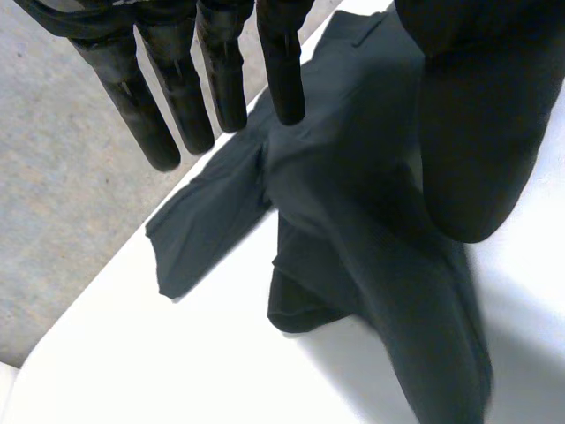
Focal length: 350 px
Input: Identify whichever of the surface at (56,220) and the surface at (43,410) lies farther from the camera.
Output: The surface at (56,220).
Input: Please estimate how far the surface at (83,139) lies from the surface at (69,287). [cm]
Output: 27.3 centimetres.
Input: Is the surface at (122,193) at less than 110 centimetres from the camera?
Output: Yep.
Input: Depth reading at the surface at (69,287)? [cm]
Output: 63.5 centimetres.
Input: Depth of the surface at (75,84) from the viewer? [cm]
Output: 57.7 centimetres.
